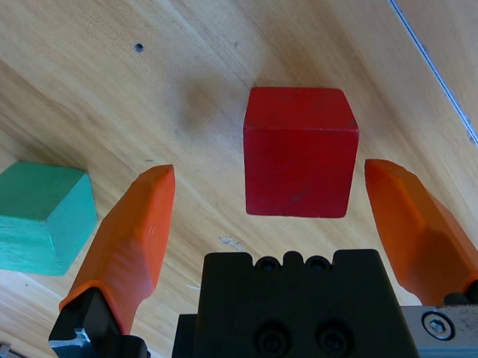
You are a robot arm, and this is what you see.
[request] In pixel coordinates, is x of the green cube at 32,218 minus x of the red cube at 300,152 negative or positive?
1: positive
2: negative
[reply] 2: negative
[request] If a laser pointer held at the red cube at 300,152 put its dot on the green cube at 32,218, in which direction across the image was it shining, left or right?
1: right
2: left
[reply] 2: left
[request] If the picture were flipped upside down, would the green cube at 32,218 be above the red cube at 300,152?
1: no
2: yes
[reply] 2: yes
